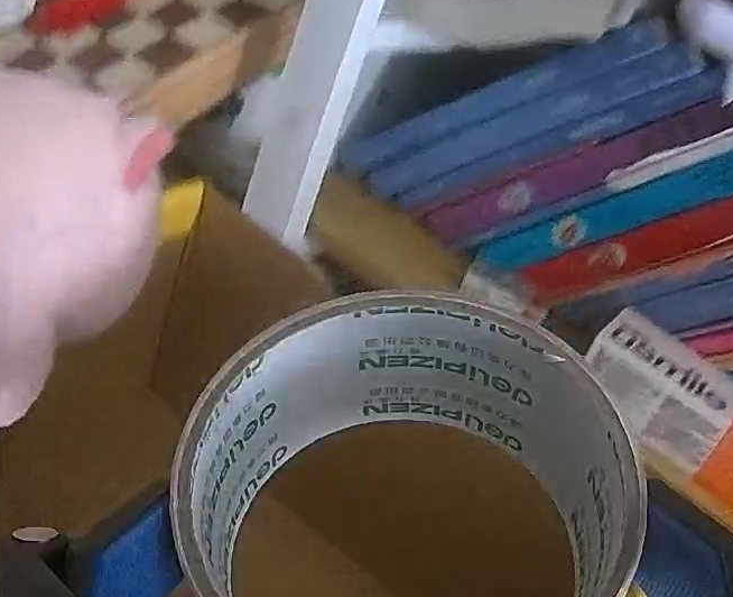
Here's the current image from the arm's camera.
between point (446, 67) and the open cardboard box @ (212, 304) which is further from camera point (446, 67)
How far away does point (621, 397) sit from the point where this was shot? In inches, please. 17.4 inches
Report the depth value at point (499, 232). In inches, please. 20.7 inches
